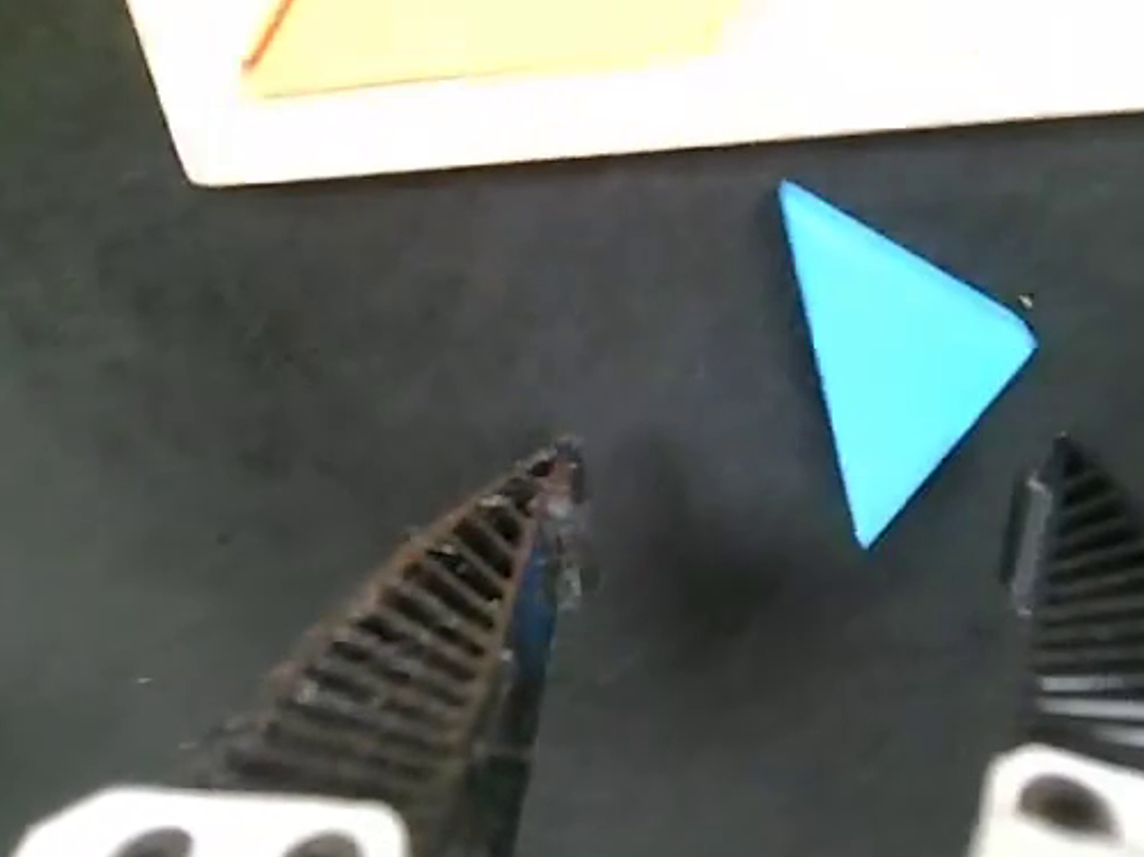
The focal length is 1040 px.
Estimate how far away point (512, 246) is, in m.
0.13
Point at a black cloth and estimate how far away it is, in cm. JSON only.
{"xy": [218, 388], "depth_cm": 14.2}
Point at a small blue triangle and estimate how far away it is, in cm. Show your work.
Pixel: (918, 349)
Endpoints: (816, 366), (1018, 320)
Span in pixels = sqrt((1018 - 816)**2 + (366 - 320)**2) = 207 px
Real span ~ 2.5 cm
Distance = focal length * real span / span in pixels = 1040 * 2.5 / 207 = 12.6 cm
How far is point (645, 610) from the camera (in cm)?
16.0
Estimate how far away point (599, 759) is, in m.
0.18
